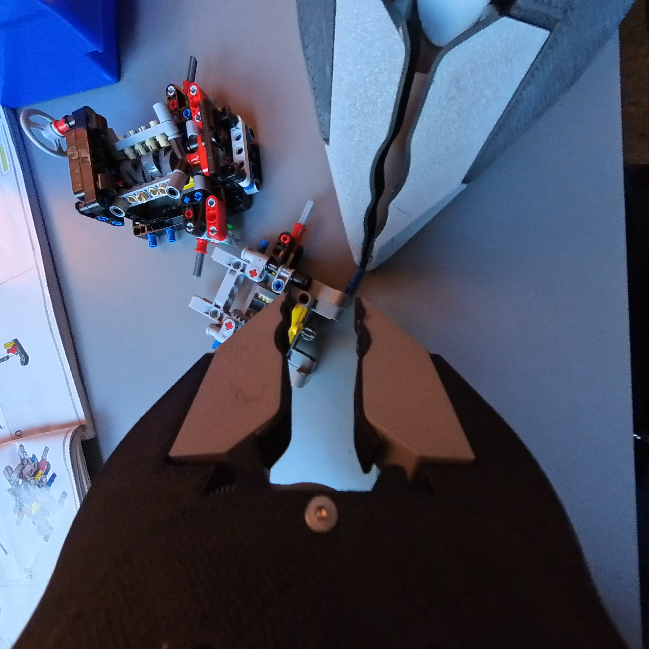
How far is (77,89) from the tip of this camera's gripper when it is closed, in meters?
0.246

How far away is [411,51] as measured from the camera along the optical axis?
8.6 centimetres

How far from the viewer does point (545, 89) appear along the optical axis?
3.12 inches

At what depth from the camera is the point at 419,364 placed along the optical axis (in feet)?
0.292

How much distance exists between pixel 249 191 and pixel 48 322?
0.188m

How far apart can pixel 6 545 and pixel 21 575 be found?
0.026 m

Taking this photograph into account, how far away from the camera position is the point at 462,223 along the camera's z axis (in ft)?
0.487

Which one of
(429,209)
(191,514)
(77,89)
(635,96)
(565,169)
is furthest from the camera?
(635,96)

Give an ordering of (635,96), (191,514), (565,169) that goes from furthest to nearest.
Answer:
(635,96) → (565,169) → (191,514)

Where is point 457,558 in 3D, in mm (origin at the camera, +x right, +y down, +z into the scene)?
(22, 38, 45)

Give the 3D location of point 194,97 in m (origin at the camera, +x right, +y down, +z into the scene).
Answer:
(-0.073, -0.128, 0.153)

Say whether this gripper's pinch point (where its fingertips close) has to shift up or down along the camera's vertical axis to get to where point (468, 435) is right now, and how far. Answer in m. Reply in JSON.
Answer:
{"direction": "down", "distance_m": 0.043}

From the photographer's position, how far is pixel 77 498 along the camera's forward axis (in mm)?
191

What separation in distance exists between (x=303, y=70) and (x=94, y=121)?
121mm

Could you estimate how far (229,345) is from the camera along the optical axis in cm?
9.7

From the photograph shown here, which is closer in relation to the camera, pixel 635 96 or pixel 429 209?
pixel 429 209

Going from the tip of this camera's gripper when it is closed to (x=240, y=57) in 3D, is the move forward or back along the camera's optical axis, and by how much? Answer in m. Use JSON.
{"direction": "forward", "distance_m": 0.023}

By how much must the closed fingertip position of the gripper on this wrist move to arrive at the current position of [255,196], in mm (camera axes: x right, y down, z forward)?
(-44, -67, 23)

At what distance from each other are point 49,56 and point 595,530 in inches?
16.32

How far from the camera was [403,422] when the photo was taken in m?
0.071

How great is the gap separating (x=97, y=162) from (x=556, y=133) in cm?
24.2

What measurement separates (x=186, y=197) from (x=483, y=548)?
0.625 ft

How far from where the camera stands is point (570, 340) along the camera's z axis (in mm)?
138

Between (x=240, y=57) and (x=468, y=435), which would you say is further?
(x=240, y=57)

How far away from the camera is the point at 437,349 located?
0.152 m

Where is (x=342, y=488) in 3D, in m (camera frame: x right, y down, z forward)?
(0.011, 0.100, 0.166)

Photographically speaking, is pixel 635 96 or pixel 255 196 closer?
pixel 255 196
